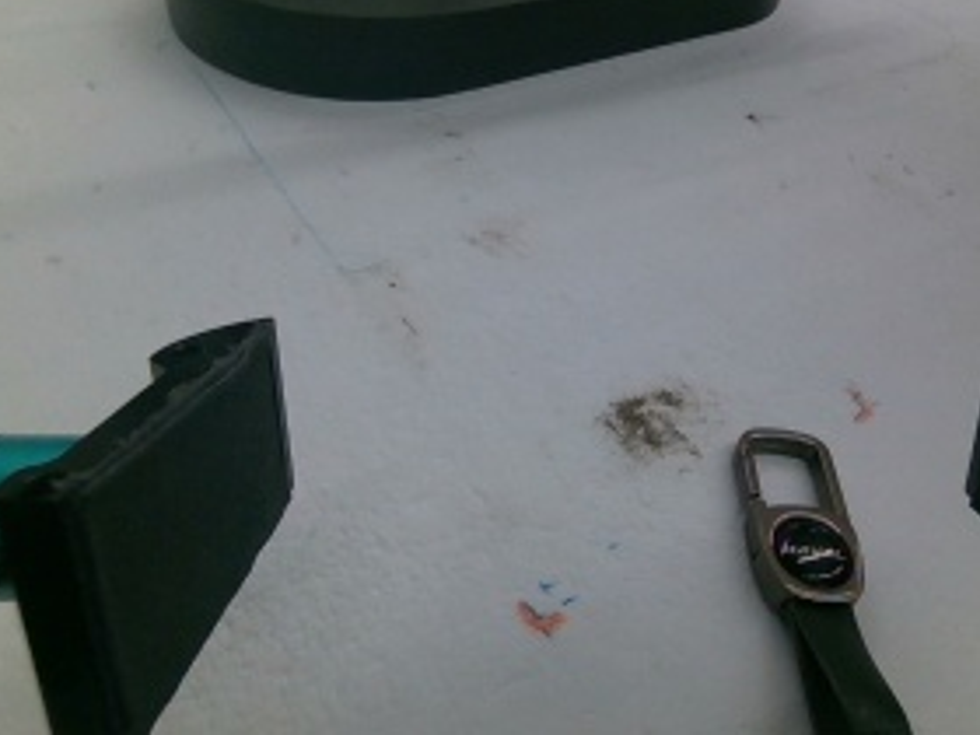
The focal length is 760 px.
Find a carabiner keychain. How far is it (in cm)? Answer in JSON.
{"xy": [796, 533], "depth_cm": 15.3}
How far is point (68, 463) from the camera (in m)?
0.06
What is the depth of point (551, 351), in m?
0.19
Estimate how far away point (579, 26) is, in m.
0.29
